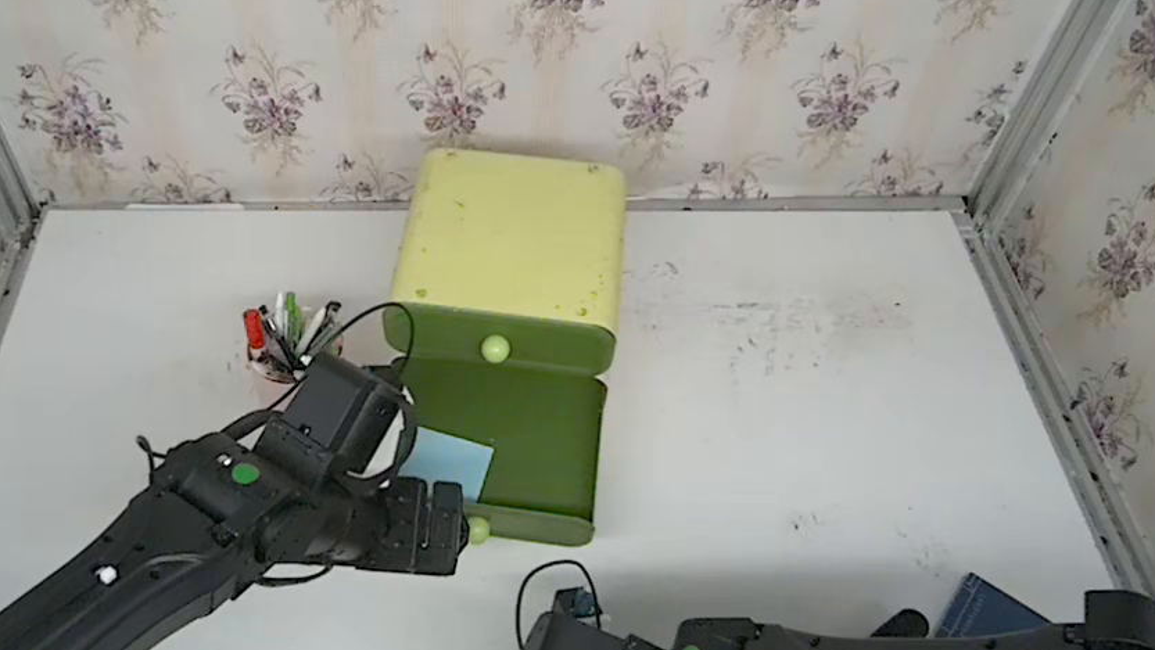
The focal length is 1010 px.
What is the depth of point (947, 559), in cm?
94.2
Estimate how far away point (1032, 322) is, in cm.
118.6
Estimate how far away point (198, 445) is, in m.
0.580
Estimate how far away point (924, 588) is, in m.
0.934
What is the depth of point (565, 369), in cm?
87.8
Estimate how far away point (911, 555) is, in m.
0.954
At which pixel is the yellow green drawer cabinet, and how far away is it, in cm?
(506, 264), 89.0 cm
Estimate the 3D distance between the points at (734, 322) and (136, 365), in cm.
65.3
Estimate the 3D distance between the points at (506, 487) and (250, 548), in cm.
39.2
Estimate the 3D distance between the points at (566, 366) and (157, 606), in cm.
44.5
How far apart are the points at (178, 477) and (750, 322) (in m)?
0.745
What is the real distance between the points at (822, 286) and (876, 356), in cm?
10.5
